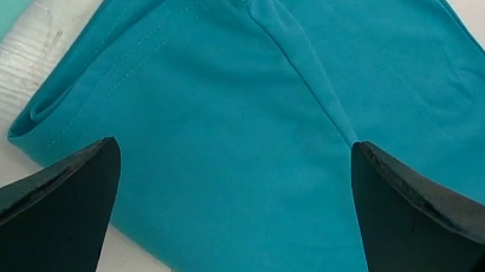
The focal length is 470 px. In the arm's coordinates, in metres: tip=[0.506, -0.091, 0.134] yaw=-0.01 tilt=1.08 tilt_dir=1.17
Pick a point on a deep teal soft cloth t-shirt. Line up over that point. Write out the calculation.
Deep teal soft cloth t-shirt: pixel (271, 33)
Spot straight below the gripper: (120, 138)
Offset right in the image ≈ 0.087 m
Offset up in the image ≈ 0.064 m
Image right, in the arm's axes = (cos(yaw), sin(yaw)) = (cos(-0.01), sin(-0.01)) = (1.000, -0.010)
Image up, in the arm's axes = (-sin(yaw), cos(yaw)) = (0.010, 1.000)
Move = offset right × image right + offset up × image up = 0.087 × (1.000, -0.010) + 0.064 × (0.010, 1.000) = (0.088, 0.063) m
New position = tip + move = (0.506, -0.091) + (0.088, 0.063) = (0.594, -0.028) m
Distance to move = √(0.088² + 0.063²) = 0.108 m
Already lined up (within 0.02 m)? 0.108 ≥ 0.02, so no
